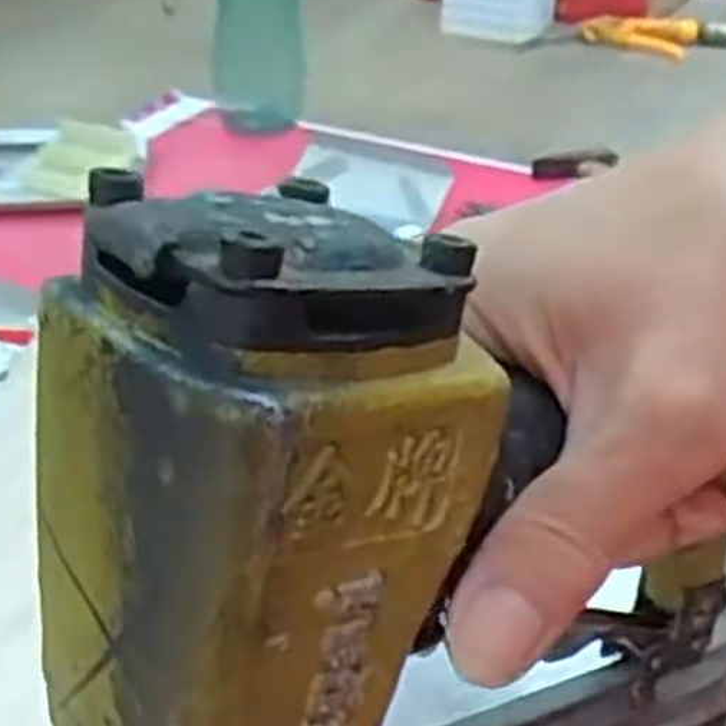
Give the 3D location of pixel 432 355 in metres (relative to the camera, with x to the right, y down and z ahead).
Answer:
(0.010, -0.001, 0.171)

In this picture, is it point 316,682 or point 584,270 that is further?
point 584,270

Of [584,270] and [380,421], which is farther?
[584,270]

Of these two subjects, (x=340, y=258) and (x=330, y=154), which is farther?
(x=330, y=154)

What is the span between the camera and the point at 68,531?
0.178m

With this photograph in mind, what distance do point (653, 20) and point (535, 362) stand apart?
4.010 ft

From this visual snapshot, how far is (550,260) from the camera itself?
21.8 cm

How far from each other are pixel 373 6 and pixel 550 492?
1.325m

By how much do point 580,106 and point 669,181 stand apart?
98.6 centimetres

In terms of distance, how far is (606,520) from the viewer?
0.664 ft

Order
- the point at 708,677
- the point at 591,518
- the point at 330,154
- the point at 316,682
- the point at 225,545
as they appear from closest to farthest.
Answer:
the point at 225,545 → the point at 316,682 → the point at 591,518 → the point at 708,677 → the point at 330,154

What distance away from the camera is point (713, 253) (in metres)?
0.214

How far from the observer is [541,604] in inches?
7.97

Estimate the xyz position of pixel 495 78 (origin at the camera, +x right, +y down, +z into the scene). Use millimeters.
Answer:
(140, -297, 1249)

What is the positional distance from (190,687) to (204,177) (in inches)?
33.50

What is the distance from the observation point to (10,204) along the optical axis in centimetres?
86.1

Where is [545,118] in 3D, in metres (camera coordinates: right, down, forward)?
(0.180, -0.237, 1.160)

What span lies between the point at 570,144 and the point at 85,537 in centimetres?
103.3

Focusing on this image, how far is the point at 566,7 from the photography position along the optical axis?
1402 millimetres

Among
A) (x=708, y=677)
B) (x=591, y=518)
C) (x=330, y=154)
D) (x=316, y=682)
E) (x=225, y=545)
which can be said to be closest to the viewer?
(x=225, y=545)

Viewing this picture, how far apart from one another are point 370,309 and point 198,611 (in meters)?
0.048

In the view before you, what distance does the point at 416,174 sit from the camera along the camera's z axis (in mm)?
902

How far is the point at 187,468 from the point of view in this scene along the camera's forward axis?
152 mm
